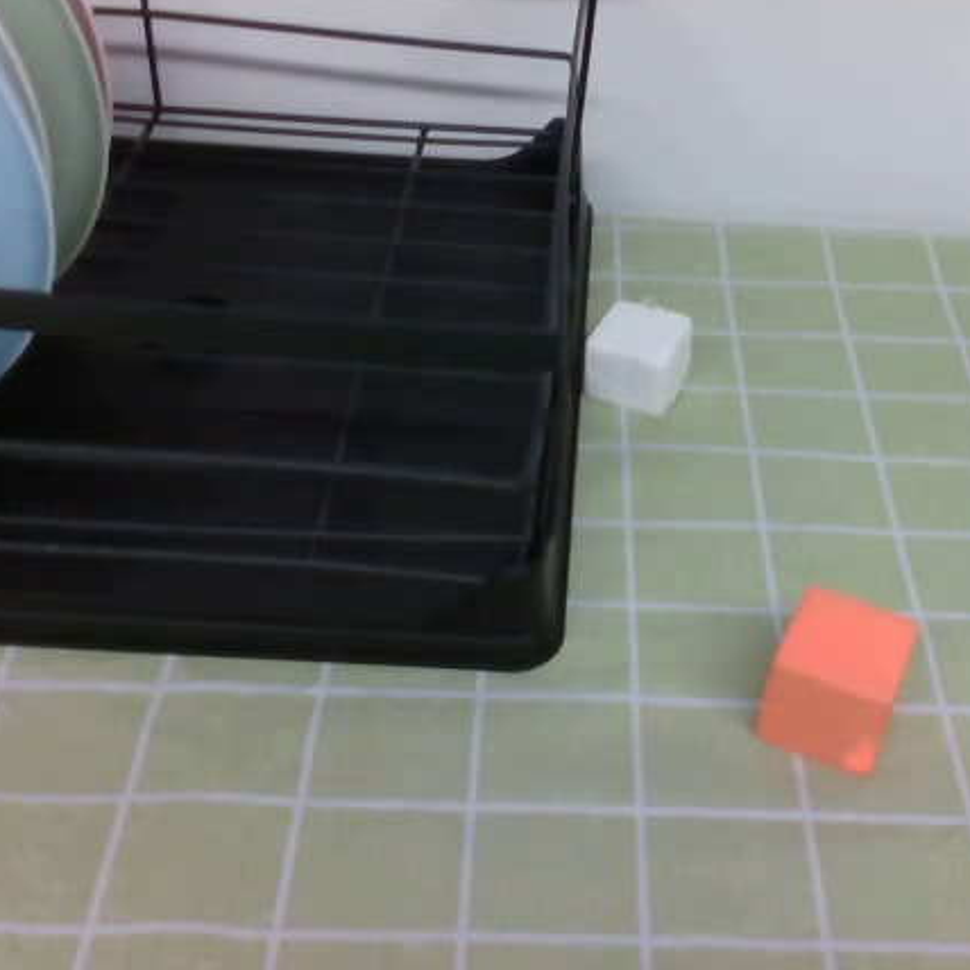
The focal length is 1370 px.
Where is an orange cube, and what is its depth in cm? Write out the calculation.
Position in the image: (839, 678)
Edges: (810, 761), (860, 601)
Span in pixels = sqrt((860 - 810)**2 + (761 - 601)**2) = 168 px
Actual span ~ 5.4 cm
Depth = focal length * actual span / span in pixels = 1370 * 5.4 / 168 = 44.0 cm
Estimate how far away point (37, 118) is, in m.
0.444
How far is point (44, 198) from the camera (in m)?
0.446
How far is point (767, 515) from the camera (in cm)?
53.2
